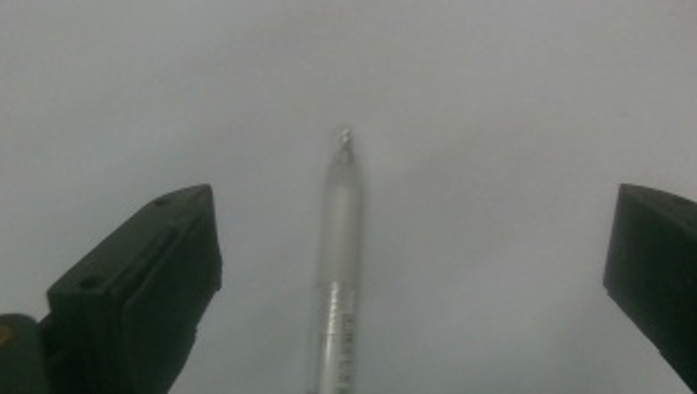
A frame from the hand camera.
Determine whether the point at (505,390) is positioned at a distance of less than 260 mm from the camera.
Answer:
yep
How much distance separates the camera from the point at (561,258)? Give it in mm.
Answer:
roughly 152 mm
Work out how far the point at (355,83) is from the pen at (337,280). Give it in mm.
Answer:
roughly 72 mm
